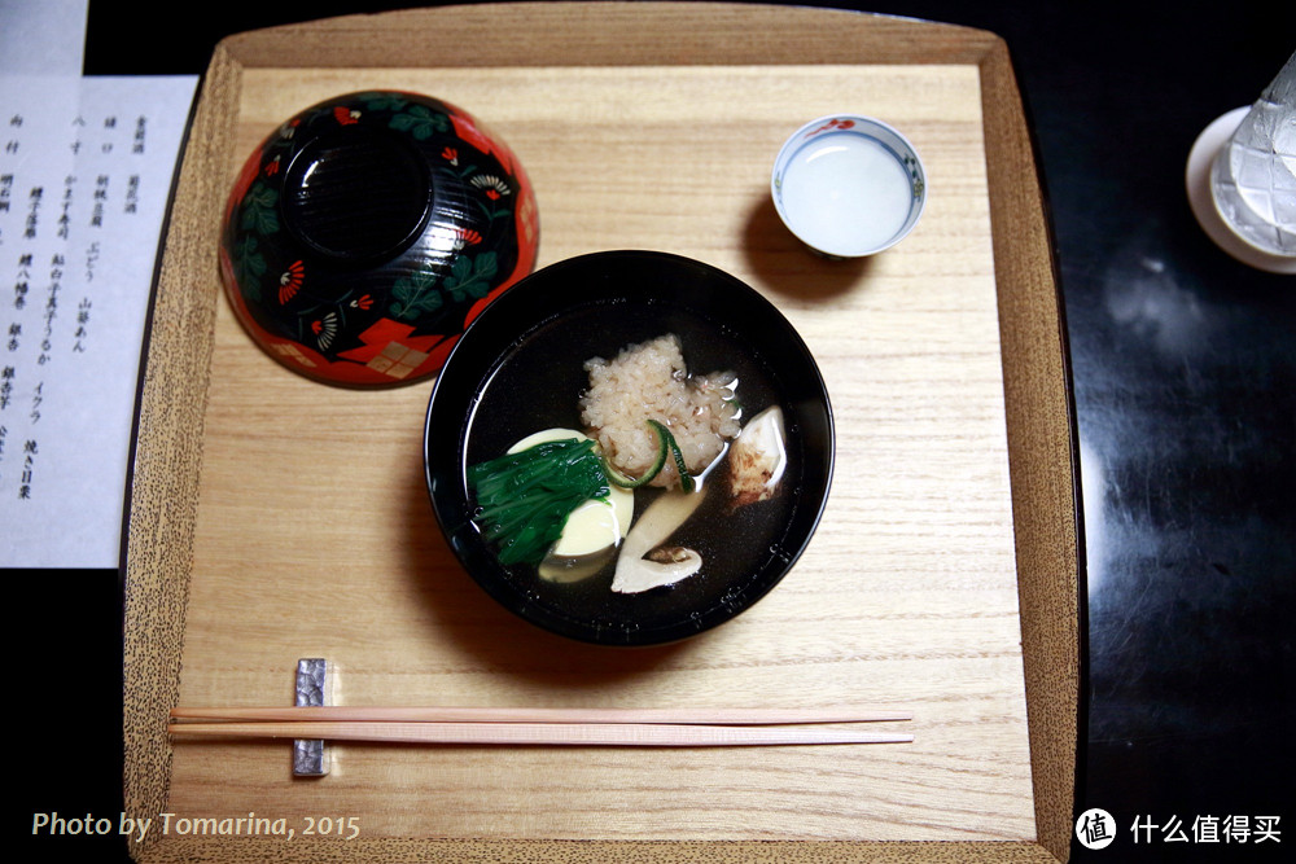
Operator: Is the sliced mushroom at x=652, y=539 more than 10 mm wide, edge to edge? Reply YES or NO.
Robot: YES.
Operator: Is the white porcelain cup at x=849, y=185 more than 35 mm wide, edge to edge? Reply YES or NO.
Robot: YES.
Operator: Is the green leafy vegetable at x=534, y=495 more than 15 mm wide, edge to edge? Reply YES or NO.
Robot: YES.
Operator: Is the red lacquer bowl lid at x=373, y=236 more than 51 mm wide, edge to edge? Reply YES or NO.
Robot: YES.
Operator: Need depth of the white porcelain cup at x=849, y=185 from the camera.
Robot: 0.367 m from the camera.
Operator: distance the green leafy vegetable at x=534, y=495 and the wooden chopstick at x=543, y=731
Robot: Around 0.078 m, point to point.
